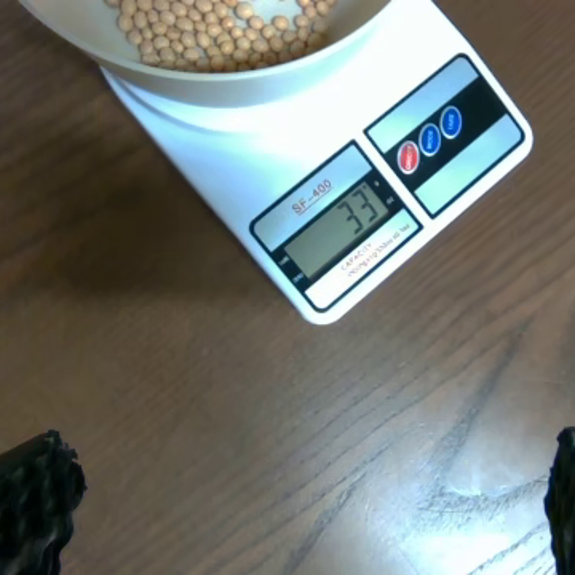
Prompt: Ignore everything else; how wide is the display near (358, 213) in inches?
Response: 0.8 inches

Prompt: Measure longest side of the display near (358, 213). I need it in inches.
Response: 2.0 inches

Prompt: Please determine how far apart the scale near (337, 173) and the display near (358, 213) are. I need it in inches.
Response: 0.9 inches

